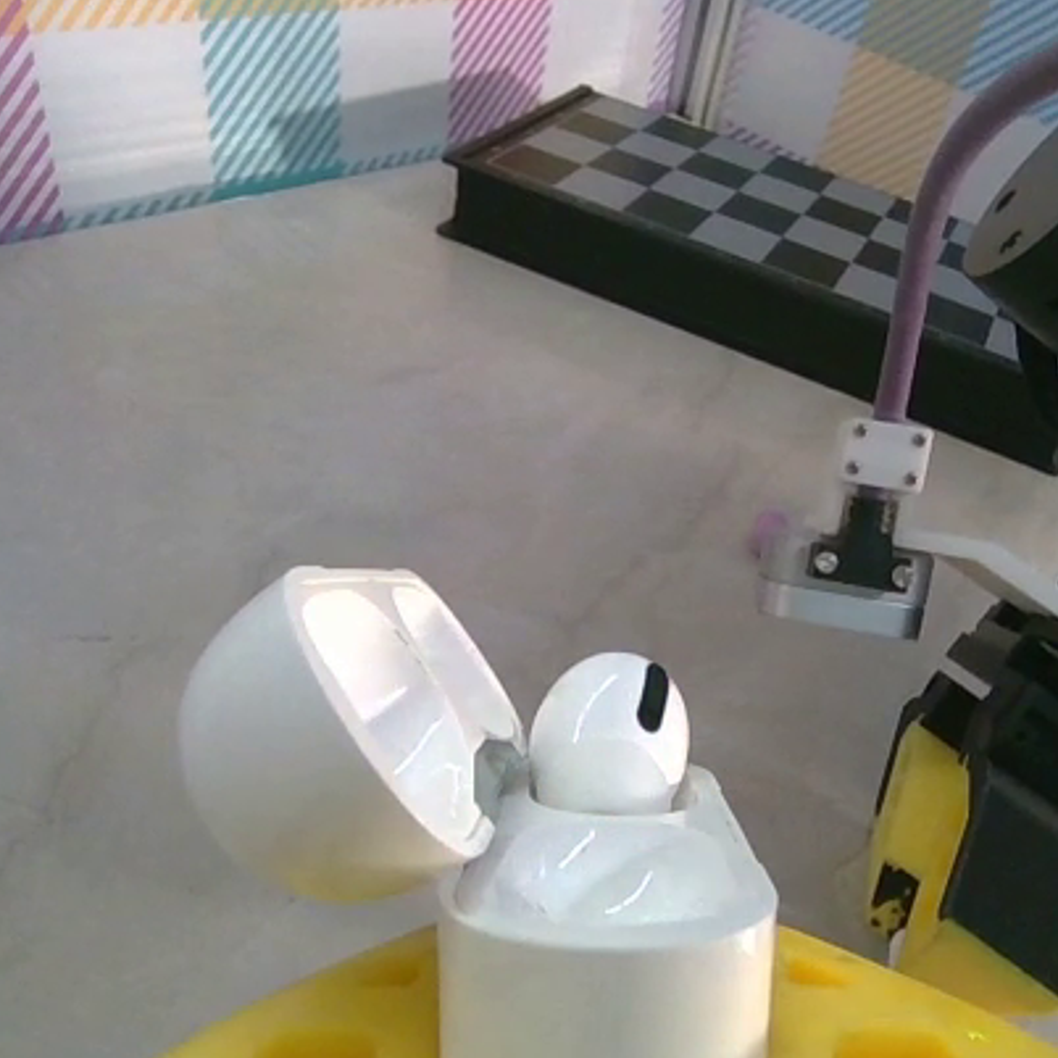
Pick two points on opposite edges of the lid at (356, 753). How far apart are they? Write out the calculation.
Real size ≈ 1.9 cm
Edge pixels: (245, 605), (444, 870)
Size in pixels = sqrt((444 - 245)^2 + (870 - 605)^2) = 331 px
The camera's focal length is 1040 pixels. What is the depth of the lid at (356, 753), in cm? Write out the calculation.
Depth = focal length * real size / size in pixels = 1040 * 1.9 / 331 = 6.0 cm
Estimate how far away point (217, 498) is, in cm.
38.6
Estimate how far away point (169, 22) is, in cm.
52.0
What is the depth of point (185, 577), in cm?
35.5
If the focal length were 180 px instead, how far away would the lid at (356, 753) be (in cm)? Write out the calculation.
Depth = focal length * real size / size in pixels = 180 * 1.9 / 331 = 1.0 cm
